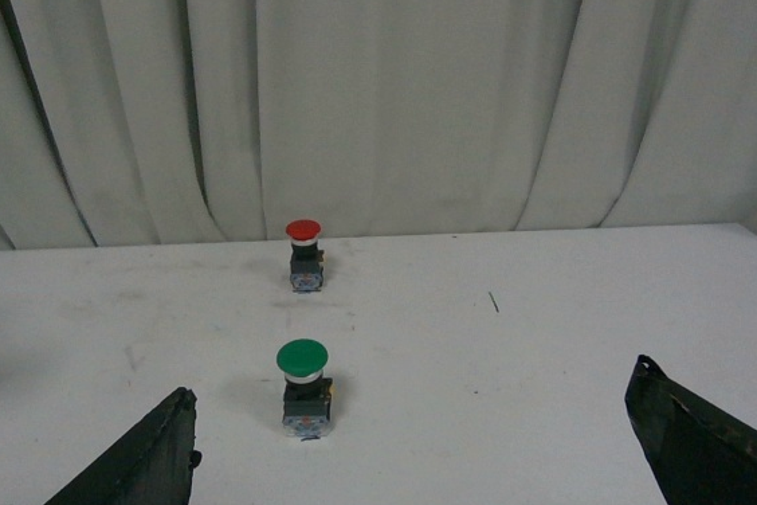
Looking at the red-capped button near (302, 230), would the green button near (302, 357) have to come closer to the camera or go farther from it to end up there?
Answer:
Farther.
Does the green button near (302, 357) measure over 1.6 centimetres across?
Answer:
Yep.
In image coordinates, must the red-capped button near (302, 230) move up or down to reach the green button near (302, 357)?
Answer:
Down.
